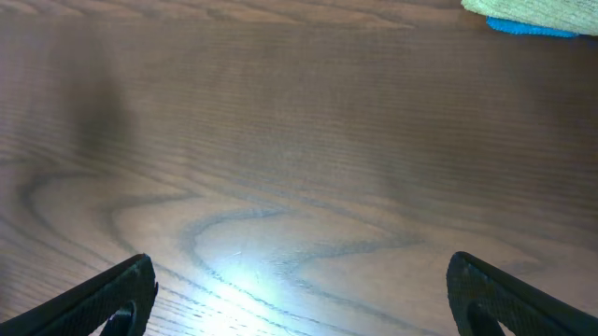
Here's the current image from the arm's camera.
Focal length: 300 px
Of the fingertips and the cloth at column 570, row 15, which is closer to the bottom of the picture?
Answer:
the fingertips
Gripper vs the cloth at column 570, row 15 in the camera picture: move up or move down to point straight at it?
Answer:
up
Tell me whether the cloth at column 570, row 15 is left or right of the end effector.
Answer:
right
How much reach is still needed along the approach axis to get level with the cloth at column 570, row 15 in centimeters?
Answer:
16.6
